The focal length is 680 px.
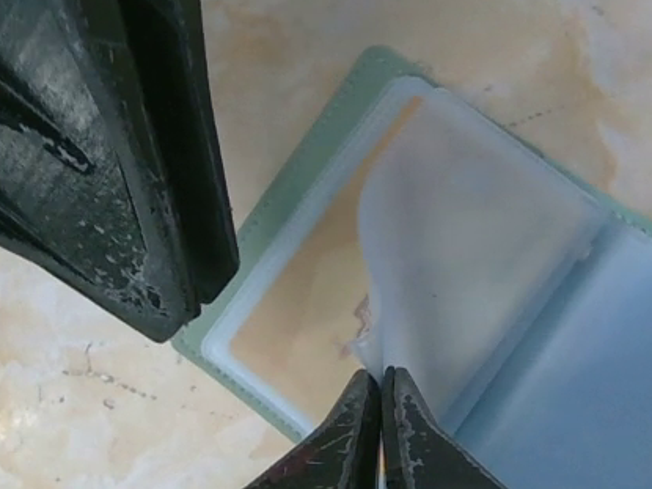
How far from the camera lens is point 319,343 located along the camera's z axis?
0.636 ft

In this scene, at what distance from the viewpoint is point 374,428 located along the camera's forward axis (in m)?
0.110

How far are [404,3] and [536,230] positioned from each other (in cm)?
7.4

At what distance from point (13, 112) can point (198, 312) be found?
0.047 m

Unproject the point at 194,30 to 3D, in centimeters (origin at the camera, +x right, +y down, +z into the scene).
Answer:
(-2.5, -4.2, 13.9)

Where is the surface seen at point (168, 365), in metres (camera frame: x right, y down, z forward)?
(-0.047, 0.037, 0.208)

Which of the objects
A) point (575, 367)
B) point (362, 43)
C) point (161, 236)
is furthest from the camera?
point (362, 43)

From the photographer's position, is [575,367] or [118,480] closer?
[575,367]

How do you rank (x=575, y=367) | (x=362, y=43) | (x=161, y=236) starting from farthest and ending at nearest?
(x=362, y=43), (x=575, y=367), (x=161, y=236)

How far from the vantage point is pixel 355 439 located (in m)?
0.099

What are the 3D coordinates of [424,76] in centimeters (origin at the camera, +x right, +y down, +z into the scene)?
(2.8, -4.7, 19.3)

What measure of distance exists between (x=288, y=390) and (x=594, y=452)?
8.7cm

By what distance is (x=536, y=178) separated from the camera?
181 millimetres

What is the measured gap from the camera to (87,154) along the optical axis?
118 mm

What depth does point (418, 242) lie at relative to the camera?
18.8cm

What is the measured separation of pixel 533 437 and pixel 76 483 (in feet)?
0.459

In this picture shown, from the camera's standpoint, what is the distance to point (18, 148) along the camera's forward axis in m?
0.120

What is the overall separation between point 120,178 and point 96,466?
0.419 feet

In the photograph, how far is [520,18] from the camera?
186 millimetres

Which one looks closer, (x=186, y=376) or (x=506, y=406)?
(x=506, y=406)

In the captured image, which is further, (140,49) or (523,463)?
(523,463)

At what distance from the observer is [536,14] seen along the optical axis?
0.185m

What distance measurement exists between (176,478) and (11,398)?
6.1 cm
